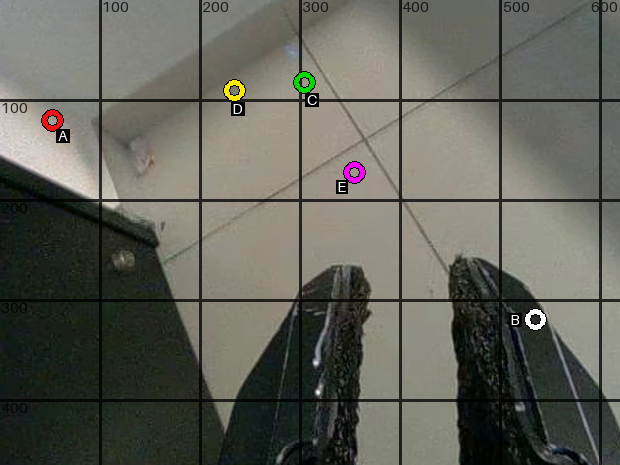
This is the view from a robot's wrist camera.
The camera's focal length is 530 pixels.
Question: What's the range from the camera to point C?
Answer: Roughly 92.6 cm from the viewpoint.

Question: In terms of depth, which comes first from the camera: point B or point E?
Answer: That would be point B.

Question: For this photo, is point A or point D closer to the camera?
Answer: Point A, by the look of it.

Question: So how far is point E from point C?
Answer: My estimate is 19.8 cm.

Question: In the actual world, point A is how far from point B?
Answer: The distance is about 88.0 cm.

